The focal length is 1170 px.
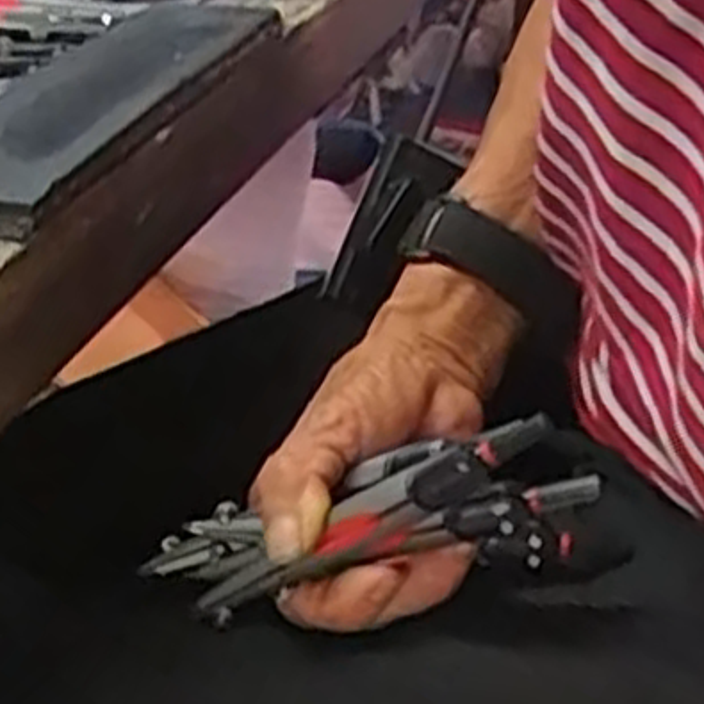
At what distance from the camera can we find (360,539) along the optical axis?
347 millimetres

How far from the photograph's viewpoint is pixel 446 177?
45.3 cm

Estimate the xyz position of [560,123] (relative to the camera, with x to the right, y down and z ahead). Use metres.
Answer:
(0.055, -0.062, 0.337)

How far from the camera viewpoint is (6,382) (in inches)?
12.82

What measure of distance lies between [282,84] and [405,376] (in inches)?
6.96

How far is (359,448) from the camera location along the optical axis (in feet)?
1.216

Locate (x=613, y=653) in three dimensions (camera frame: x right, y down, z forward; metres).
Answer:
(0.072, 0.085, 0.342)

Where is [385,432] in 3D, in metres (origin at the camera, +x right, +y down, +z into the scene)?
(0.010, 0.026, 0.378)

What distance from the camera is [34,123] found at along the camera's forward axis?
37.6 cm

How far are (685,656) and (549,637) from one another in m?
0.036

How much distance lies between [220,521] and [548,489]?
0.103m

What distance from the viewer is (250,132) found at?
1.592ft

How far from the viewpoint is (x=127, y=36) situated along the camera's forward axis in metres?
0.468

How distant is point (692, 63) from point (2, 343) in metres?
0.188

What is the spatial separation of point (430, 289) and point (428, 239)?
2.0 cm

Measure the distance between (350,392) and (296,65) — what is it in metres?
0.205

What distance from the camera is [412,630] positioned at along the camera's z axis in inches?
14.11

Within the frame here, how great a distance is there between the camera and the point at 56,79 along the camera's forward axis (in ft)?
1.364
